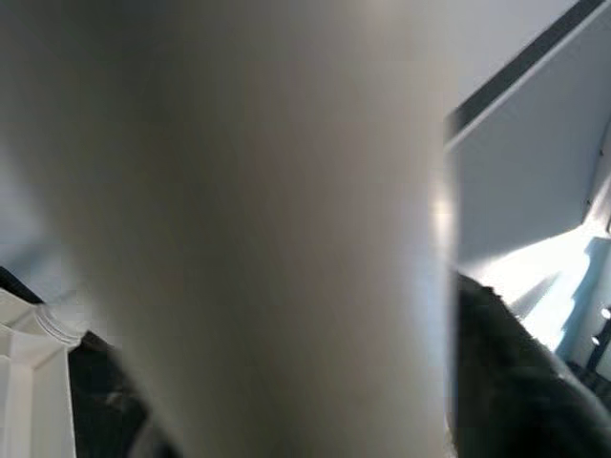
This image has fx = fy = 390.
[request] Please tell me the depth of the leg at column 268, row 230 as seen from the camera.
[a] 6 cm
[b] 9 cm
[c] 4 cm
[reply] b
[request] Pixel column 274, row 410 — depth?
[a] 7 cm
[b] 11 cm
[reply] a
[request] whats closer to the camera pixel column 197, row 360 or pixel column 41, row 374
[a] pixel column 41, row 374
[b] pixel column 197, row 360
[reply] b
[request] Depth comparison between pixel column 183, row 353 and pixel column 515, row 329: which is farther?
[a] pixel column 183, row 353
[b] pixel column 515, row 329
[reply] a
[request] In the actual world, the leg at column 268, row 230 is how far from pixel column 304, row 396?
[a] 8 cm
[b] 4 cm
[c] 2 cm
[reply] b
